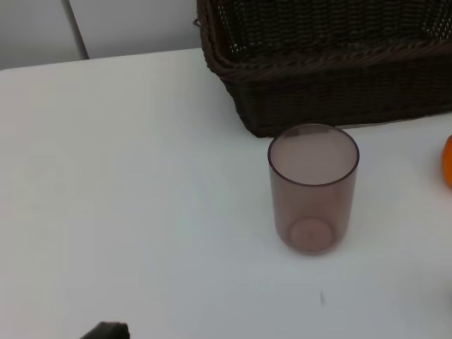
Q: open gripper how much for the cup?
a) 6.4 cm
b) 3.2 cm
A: a
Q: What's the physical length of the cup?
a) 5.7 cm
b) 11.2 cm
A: b
